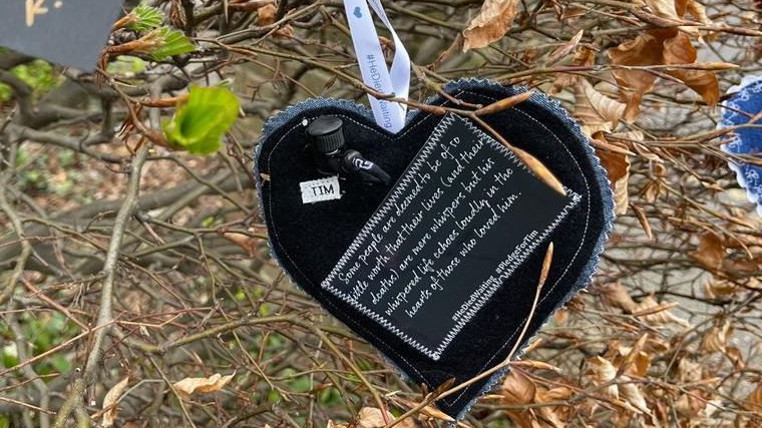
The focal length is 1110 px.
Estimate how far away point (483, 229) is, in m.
0.51
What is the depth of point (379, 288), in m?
0.53
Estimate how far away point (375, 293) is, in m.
0.53
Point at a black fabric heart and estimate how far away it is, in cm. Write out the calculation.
Pixel: (358, 203)
Opposite edges: (259, 191), (599, 252)
Size in the image = sqrt((599 - 259)^2 + (252 - 191)^2) = 345 px
Physical size ≈ 16.0 cm
Distance from the camera = focal length * physical size / size in the image = 1110 * 16.0 / 345 = 51.5 cm
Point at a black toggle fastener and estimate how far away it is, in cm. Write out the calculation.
Pixel: (339, 153)
Opposite edges: (308, 124), (388, 184)
Size in the image = sqrt((388 - 308)^2 + (184 - 124)^2) = 100 px
Physical size ≈ 4.5 cm
Distance from the camera = focal length * physical size / size in the image = 1110 * 4.5 / 100 = 50.0 cm
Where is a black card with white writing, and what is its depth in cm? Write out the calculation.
Pixel: (446, 237)
Opposite edges: (372, 317), (518, 160)
Size in the image = sqrt((518 - 372)^2 + (317 - 160)^2) = 214 px
Physical size ≈ 10.0 cm
Distance from the camera = focal length * physical size / size in the image = 1110 * 10.0 / 214 = 51.9 cm
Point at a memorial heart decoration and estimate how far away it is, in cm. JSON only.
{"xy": [424, 194], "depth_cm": 51.3}
